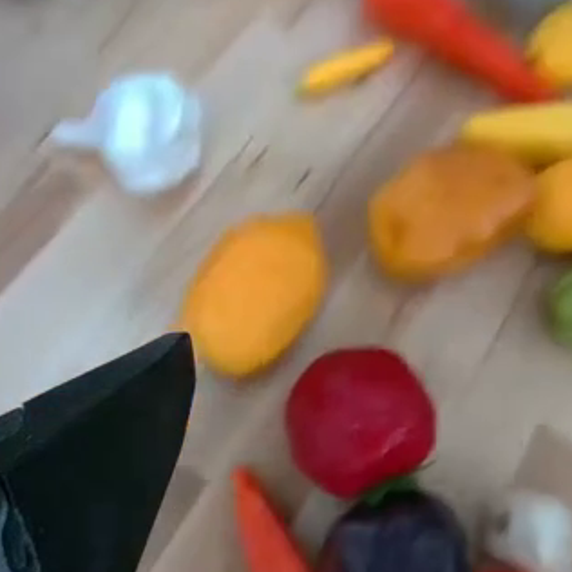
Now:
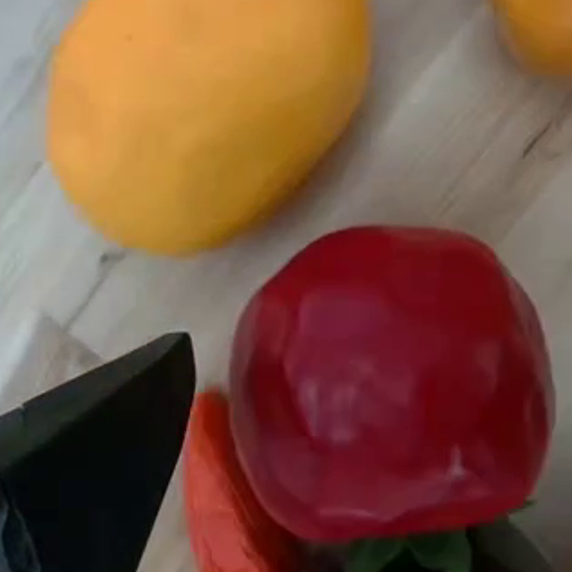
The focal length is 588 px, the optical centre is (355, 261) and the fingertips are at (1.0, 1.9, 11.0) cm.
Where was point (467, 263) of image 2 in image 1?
[385, 356]
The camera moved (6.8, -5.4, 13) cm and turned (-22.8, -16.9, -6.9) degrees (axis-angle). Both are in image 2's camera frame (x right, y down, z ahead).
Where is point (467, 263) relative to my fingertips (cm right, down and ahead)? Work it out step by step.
In image 1: (385, 356)
Lens distortion: small
With the camera's turn undone = (385, 356) rotated by (22.8, 16.9, 6.9) degrees = (573, 130)
Disparity in y = 130 - 263 = -133 px
Pixels from centre = 130 - 261 = -131 px
Depth = (focal length * move down - pixels from centre * move ahead) / disparity = (588 * (-5.4) - (-131) * 13) / (-133) = (-3175.2 - (-1703)) / (-133) = -1472.2 / (-133) = 11.1 cm
Right of the camera = (x - centre x) * depth / focal length = (467 - 355) * 11.1 / 588 = 2.1 cm
Down from the camera = (y - centre y) * depth / focal length = (263 - 261) * 11.1 / 588 = 0.0 cm
From the fingertips = (right, down, depth) - fingertips = (2.1, 0.0, 11.1) - (1.0, 1.9, 11.0) = (1.1, -1.9, 0.1) cm
Would the fingertips close on that exact spot? maybe
